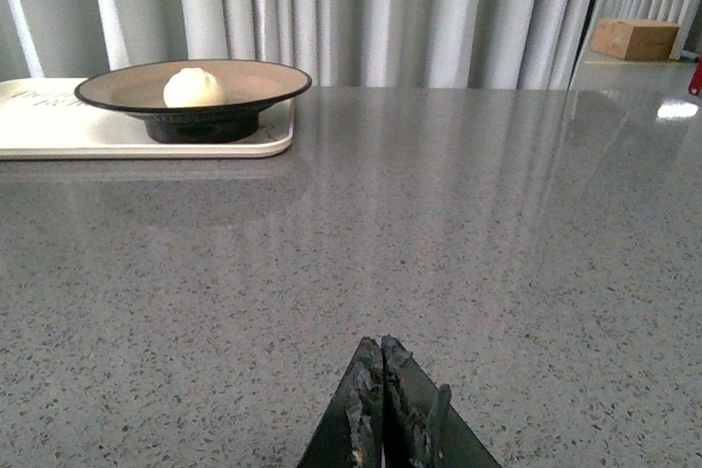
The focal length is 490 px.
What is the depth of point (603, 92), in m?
0.711
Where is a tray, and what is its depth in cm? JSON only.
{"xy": [11, 126], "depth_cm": 49.8}
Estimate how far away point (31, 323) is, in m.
0.238
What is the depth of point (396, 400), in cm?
7.9
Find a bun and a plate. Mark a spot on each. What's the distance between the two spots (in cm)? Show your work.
Bun: at (191, 88), depth ≈ 44.9 cm
Plate: at (122, 92), depth ≈ 49.2 cm
Gap in the image plane ≈ 8.4 cm
Depth gap = 49.2 - 44.9 = 4.3 cm
Distance = sqrt(gap in the image plane^2 + depth gap^2) = sqrt(8.4^2 + 4.3^2) = 9.4 cm
